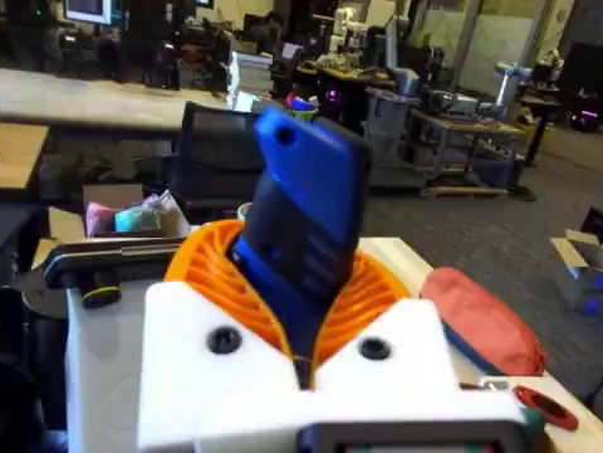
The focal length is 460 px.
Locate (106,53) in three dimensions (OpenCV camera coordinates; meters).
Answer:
(-1.495, -1.325, 3.488)

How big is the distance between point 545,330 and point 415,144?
2.40 m

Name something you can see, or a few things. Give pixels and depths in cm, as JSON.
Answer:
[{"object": "barrel", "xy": [303, 215], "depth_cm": 16.8}]

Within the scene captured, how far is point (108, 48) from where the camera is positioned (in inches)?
136.55

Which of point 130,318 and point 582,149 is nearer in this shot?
point 130,318

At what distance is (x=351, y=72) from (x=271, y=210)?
4.60 metres

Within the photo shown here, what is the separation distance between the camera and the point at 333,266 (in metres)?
0.17

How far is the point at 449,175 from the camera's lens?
4.82 m

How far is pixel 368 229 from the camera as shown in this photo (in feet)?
11.37

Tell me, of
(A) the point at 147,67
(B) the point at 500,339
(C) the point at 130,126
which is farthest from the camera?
(A) the point at 147,67

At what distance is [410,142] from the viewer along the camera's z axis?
4.53 m

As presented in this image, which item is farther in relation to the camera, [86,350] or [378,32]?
[378,32]

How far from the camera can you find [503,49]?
196.29 inches

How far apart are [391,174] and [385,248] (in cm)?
330.7

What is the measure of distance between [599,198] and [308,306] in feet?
20.97

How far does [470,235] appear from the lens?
3.70 metres

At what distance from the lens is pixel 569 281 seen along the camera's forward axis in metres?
2.98

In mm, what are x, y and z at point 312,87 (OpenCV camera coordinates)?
(116, -1524, 5019)
